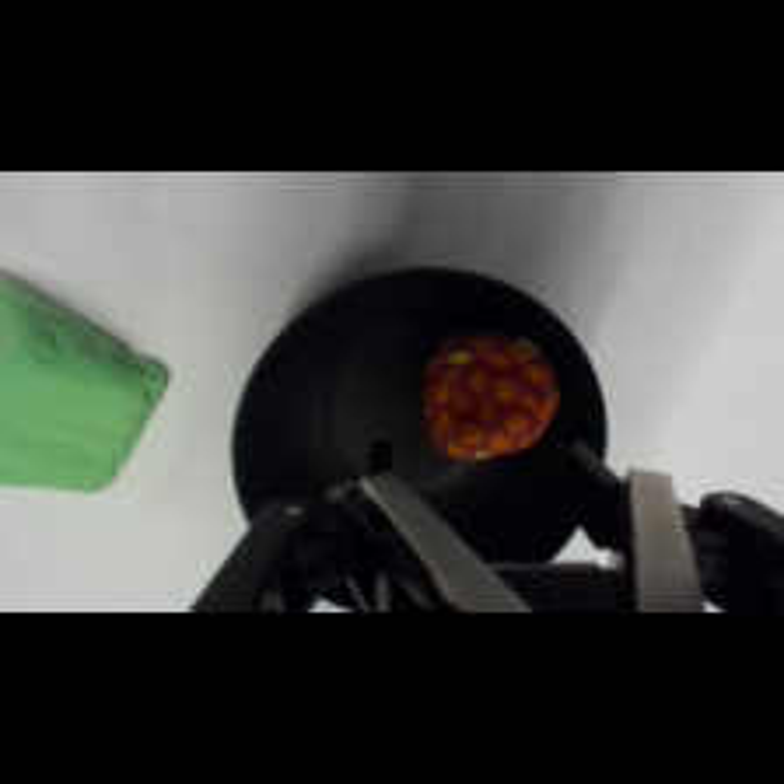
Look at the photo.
I'm trying to figure out the layout here. Is the green block at pixel x=71, y=393 on the left or the right of the red ball in the photo? Return JSON.
Answer: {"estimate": "left"}
Is a finger opening of 100 mm wide enough for the red ball? Return JSON.
Answer: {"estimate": true}
Express, in the camera's frame, the shift needed to bring the red ball at pixel x=491, y=397 to the location of the black bowl at pixel x=299, y=393: left/right, up/down, forward/back. I need it in millimeters. Count right and down and forward as positive. Return JSON.
Answer: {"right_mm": -94, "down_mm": -2, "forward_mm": 29}
